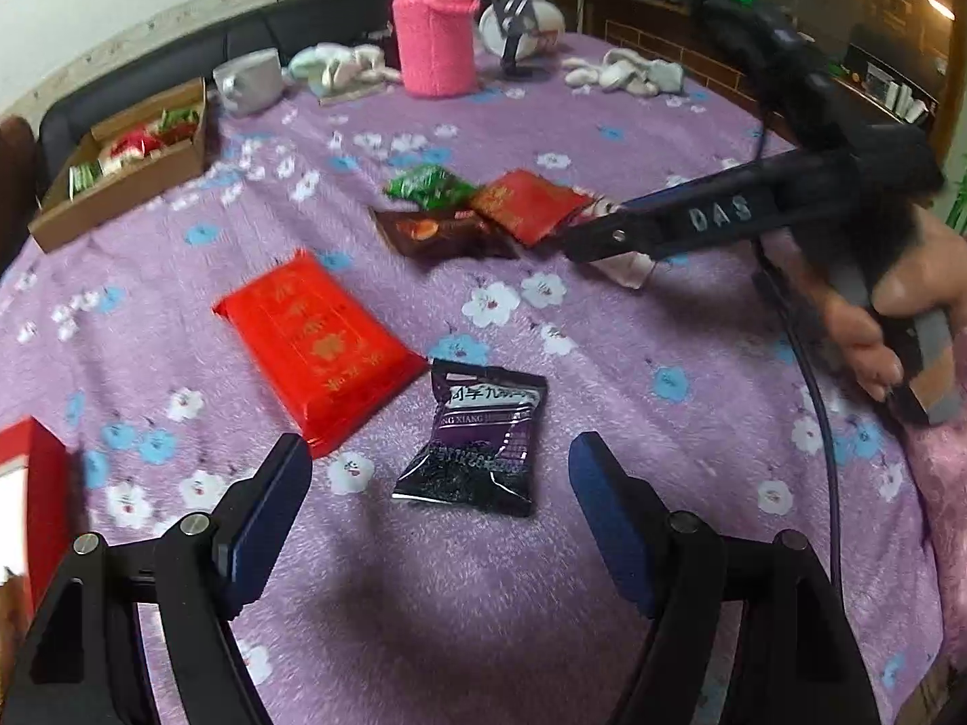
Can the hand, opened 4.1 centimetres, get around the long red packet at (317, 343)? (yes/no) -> No
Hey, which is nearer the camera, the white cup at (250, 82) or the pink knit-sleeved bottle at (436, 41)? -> The pink knit-sleeved bottle sits closer.
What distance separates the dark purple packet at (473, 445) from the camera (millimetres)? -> Roughly 137 millimetres from the viewpoint.
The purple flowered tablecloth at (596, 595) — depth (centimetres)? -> Around 10.8 centimetres.
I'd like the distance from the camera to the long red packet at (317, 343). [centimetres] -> Roughly 16.6 centimetres from the viewpoint.
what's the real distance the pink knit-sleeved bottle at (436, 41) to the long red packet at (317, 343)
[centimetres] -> 32.5 centimetres or so.
